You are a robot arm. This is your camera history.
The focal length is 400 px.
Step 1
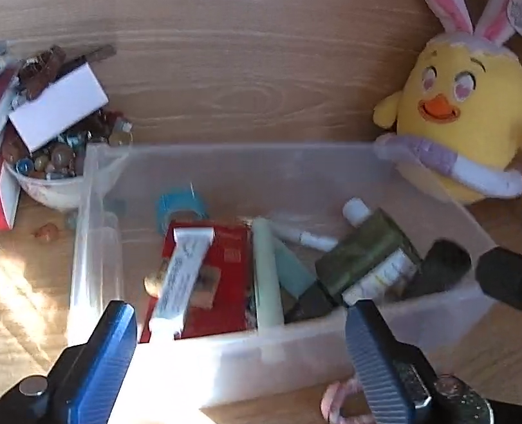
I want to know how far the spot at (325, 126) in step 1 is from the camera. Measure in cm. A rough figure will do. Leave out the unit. 45
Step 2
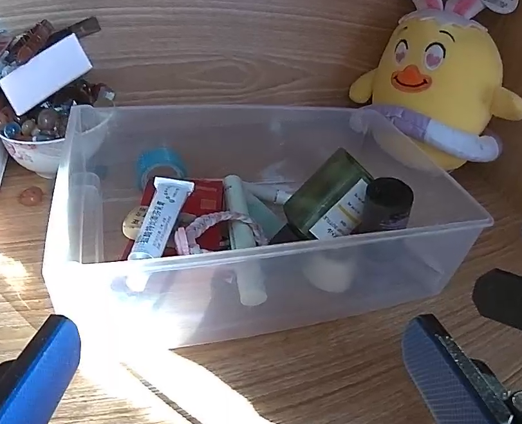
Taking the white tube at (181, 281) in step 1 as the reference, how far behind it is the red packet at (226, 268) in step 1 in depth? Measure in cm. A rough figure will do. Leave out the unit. 4
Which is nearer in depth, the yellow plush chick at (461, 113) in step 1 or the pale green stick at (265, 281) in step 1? pale green stick
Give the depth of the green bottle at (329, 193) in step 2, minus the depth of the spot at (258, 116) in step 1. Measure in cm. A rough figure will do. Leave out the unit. -18
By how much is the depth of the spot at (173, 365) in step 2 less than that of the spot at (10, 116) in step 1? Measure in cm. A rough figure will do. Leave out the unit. 4
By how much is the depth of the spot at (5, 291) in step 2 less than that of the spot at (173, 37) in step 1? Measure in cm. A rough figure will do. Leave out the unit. 11
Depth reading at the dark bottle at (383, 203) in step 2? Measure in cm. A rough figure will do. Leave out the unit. 20
